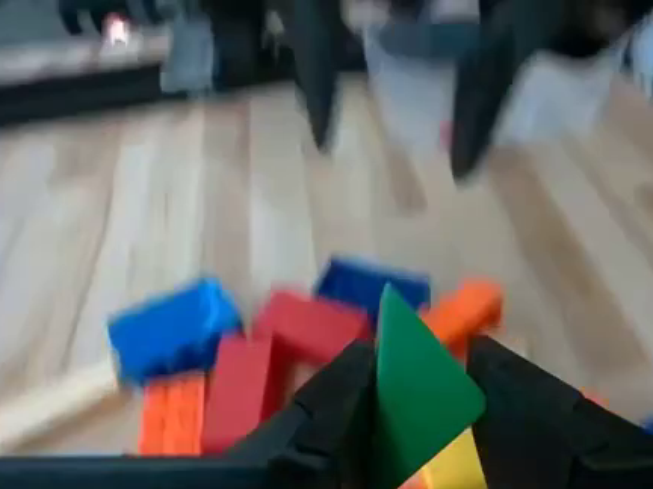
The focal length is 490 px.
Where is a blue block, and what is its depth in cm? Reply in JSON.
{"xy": [167, 332], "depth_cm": 26.4}
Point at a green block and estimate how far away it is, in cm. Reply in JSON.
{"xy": [430, 394], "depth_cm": 8.7}
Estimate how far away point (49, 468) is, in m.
0.035
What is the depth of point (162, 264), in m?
0.342
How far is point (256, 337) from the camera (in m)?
0.260
